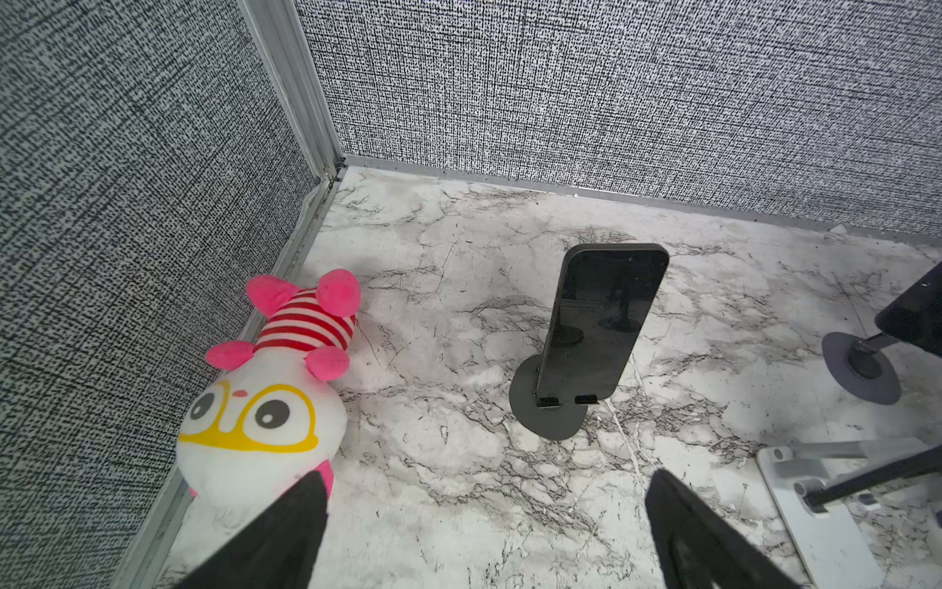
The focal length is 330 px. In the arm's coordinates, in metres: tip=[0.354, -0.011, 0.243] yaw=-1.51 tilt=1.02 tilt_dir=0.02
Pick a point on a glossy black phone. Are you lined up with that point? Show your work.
Glossy black phone: at (610, 277)
Where the gripper would land if it went straight down: (464, 513)
Offset right in the image ≈ 0.092 m
Offset up in the image ≈ 0.123 m
Image right, in the arm's axes = (cos(yaw), sin(yaw)) = (cos(-1.51), sin(-1.51)) = (0.061, -0.998)
Image up, in the arm's axes = (-sin(yaw), cos(yaw)) = (0.998, 0.061)
Move = offset right × image right + offset up × image up = 0.092 × (0.061, -0.998) + 0.123 × (0.998, 0.061) = (0.128, -0.084) m
New position = tip + move = (0.354, -0.011) + (0.128, -0.084) = (0.482, -0.095) m
Length of the move = √(0.128² + (-0.084)²) = 0.153 m
Lined up (within 0.02 m)? 0.153 ≥ 0.02, so no
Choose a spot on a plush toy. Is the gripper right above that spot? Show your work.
Plush toy: at (263, 428)
Where the gripper would land if it went straight down: (464, 513)
Offset right in the image ≈ -0.151 m
Offset up in the image ≈ 0.049 m
Image right, in the arm's axes = (cos(yaw), sin(yaw)) = (cos(-1.51), sin(-1.51)) = (0.061, -0.998)
Image up, in the arm's axes = (-sin(yaw), cos(yaw)) = (0.998, 0.061)
Move = offset right × image right + offset up × image up = -0.151 × (0.061, -0.998) + 0.049 × (0.998, 0.061) = (0.040, 0.154) m
New position = tip + move = (0.354, -0.011) + (0.040, 0.154) = (0.394, 0.143) m
Length of the move = √(0.040² + 0.154²) = 0.159 m
Lined up (within 0.02 m)? 0.159 ≥ 0.02, so no
